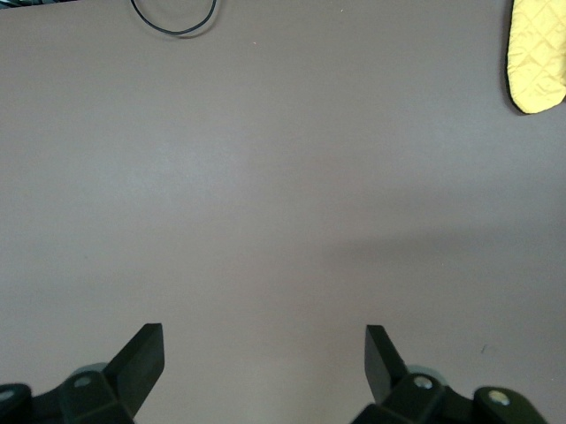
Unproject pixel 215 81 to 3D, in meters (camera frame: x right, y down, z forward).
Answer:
(-0.121, -0.231, 0.588)

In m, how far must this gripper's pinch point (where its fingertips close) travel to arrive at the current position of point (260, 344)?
0.50

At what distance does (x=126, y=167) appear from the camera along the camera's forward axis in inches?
23.88

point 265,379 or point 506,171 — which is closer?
point 506,171

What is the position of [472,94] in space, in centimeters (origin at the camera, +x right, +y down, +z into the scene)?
(31.9, -20.7, 58.0)

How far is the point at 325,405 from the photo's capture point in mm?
645

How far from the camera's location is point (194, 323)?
0.63 metres

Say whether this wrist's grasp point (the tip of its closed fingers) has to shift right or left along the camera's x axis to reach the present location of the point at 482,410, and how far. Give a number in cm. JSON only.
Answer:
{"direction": "right", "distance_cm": 6.4}

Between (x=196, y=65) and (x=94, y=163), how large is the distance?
0.827 feet

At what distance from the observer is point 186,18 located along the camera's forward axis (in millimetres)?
579

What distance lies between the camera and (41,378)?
65.2cm

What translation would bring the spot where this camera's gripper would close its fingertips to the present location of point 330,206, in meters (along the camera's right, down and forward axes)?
(0.089, -0.079, 0.440)

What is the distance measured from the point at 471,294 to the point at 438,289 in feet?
0.20

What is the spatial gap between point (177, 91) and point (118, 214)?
0.24 m

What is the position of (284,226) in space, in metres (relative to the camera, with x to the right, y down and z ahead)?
(-0.003, 0.019, 0.610)

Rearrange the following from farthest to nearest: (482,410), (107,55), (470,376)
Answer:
(470,376)
(107,55)
(482,410)

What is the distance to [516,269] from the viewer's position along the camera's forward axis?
0.61 m

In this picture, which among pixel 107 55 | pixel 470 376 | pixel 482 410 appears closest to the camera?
pixel 482 410

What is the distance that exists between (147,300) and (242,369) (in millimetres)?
220

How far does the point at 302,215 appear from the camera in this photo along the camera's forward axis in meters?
0.61

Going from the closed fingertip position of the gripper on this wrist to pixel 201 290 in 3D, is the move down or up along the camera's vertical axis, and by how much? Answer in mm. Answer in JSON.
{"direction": "down", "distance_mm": 74}

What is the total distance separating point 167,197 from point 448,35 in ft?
1.83

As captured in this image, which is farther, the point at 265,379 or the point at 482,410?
the point at 265,379

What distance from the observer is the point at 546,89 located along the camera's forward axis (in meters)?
0.56

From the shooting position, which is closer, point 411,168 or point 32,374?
point 411,168

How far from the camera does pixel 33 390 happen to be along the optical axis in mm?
655

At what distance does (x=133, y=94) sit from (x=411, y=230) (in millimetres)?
542
